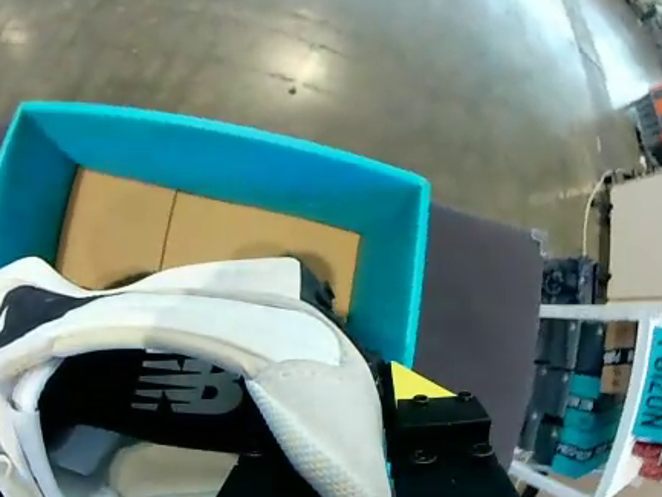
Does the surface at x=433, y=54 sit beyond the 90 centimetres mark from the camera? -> yes
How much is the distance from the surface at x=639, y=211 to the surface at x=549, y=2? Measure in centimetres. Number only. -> 252.7
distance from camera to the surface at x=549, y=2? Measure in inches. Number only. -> 80.2
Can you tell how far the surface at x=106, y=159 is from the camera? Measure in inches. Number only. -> 10.1
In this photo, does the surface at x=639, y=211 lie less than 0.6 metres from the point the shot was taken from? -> no
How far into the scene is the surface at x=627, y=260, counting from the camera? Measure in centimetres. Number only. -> 135.7
